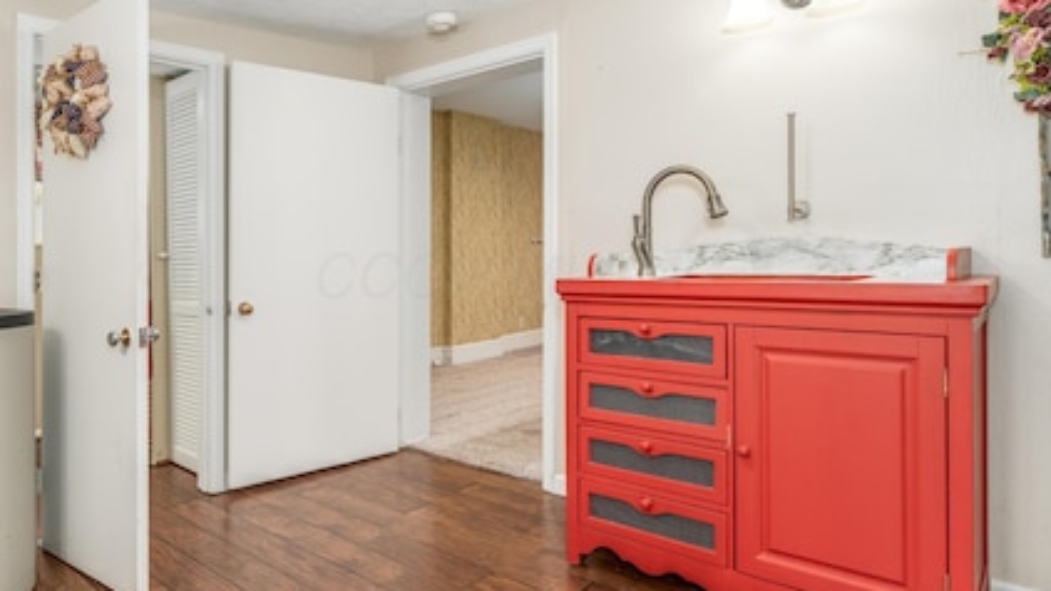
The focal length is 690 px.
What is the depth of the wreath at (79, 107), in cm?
237.3
